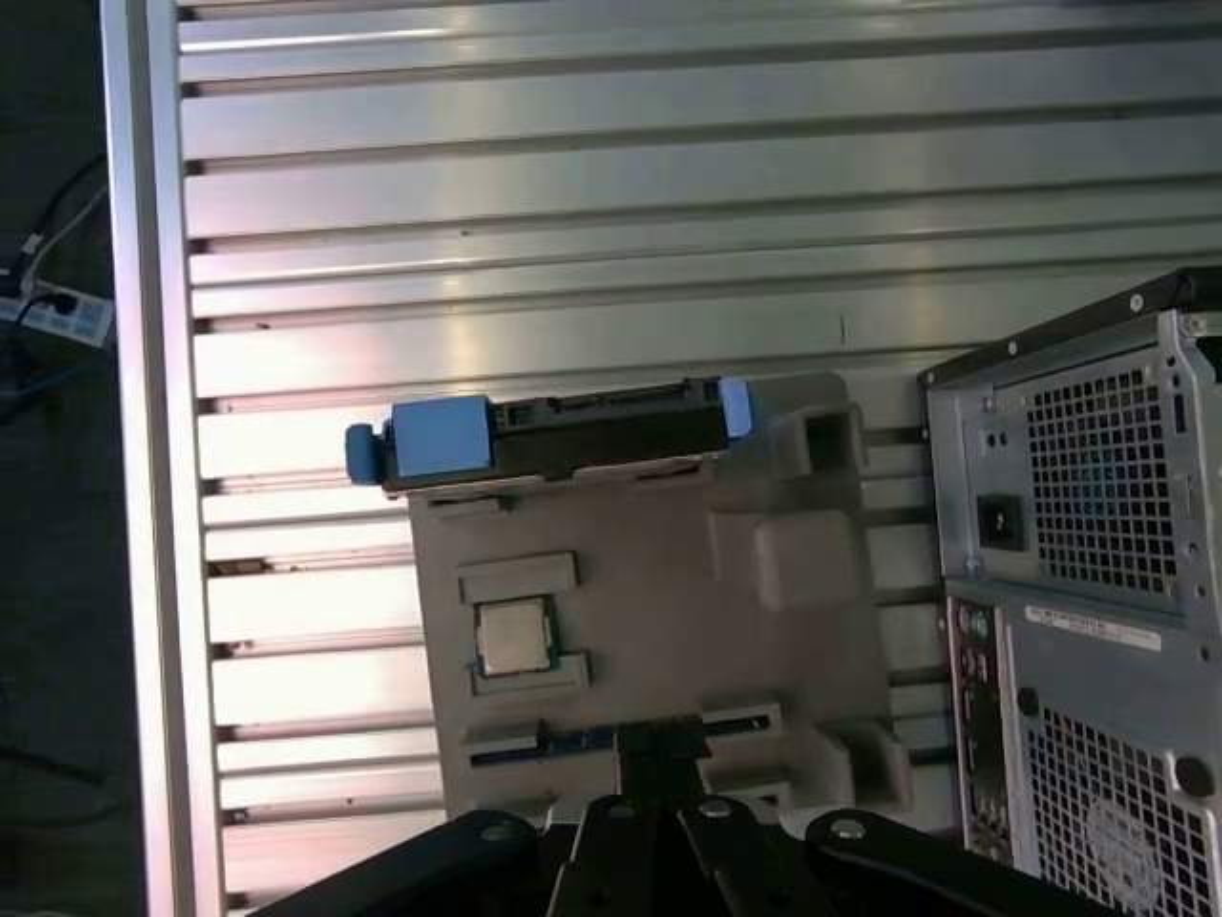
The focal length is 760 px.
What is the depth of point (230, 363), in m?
0.37
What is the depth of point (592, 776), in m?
0.35
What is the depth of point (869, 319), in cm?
37.9
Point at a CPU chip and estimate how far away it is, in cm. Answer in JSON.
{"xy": [508, 637], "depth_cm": 35.2}
